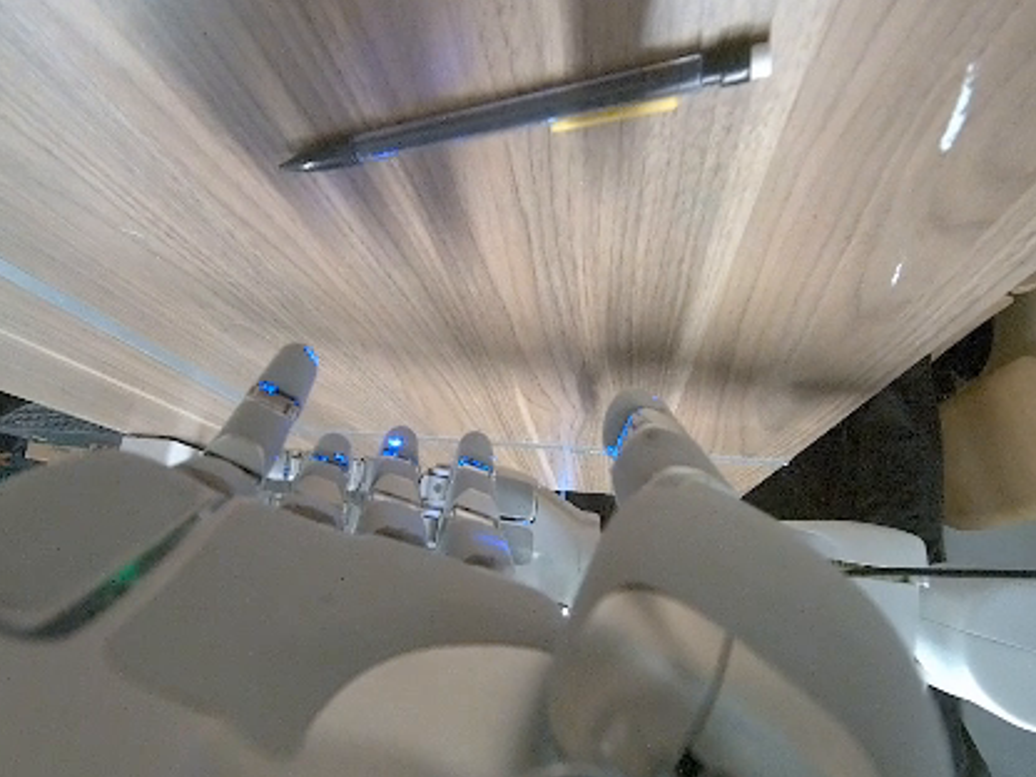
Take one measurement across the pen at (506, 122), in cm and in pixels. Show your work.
Physical size ≈ 13.7 cm
Endpoints: (314, 171), (770, 56)
Apparent size = √((770 - 314)² + (171 - 56)²) = 470 px
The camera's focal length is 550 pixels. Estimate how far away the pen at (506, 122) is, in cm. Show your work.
Depth = focal length · physical size / apparent size = 550 · 13.7 / 470 = 16.0 cm
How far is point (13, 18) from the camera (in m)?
0.145
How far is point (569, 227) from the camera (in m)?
0.204
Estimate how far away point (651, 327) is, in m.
0.270
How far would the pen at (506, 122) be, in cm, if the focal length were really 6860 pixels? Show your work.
Depth = focal length · physical size / apparent size = 6860 · 13.7 / 470 = 200.0 cm
